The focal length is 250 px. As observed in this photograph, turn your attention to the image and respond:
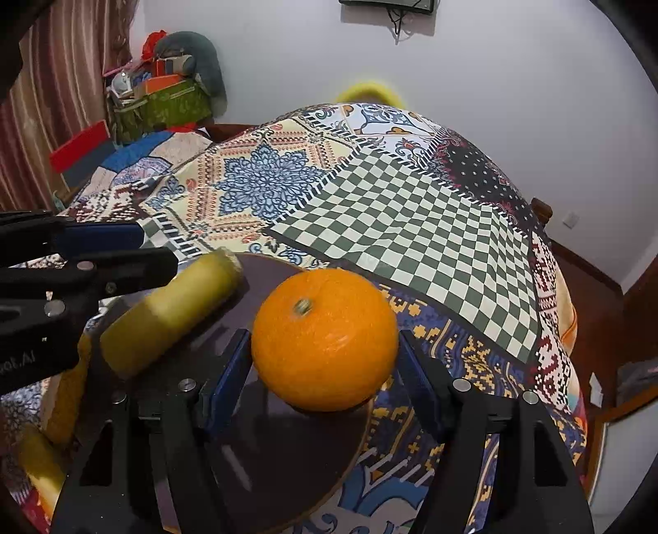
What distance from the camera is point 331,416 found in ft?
0.36

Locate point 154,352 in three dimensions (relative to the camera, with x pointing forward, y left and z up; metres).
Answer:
(0.127, 0.103, -0.049)

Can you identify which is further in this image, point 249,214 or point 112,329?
point 249,214

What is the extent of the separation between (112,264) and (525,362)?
27.7 centimetres

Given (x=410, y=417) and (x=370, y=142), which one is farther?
(x=370, y=142)

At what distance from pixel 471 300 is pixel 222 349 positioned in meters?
0.18

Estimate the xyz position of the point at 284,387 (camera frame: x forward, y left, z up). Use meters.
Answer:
(0.090, 0.014, -0.044)

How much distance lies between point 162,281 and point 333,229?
161 mm

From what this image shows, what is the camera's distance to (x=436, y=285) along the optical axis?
0.593 ft

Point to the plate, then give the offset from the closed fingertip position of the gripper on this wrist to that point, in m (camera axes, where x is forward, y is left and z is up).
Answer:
(267, 452), offset (-0.028, 0.028, -0.053)

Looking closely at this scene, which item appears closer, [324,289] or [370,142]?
[324,289]

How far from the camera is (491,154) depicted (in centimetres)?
93.0

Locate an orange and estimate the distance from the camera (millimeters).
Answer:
[325,340], 87 millimeters

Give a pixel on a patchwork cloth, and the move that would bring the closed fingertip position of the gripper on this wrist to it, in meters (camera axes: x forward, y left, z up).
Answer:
(412, 230), offset (0.102, -0.085, 0.077)

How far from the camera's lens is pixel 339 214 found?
24.5cm

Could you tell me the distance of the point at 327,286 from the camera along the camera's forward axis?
0.332 feet

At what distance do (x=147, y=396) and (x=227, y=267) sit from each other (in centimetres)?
10.4

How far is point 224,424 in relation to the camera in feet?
0.23

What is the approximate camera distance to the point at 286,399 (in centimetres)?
9.4

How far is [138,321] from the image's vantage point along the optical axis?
0.12 metres
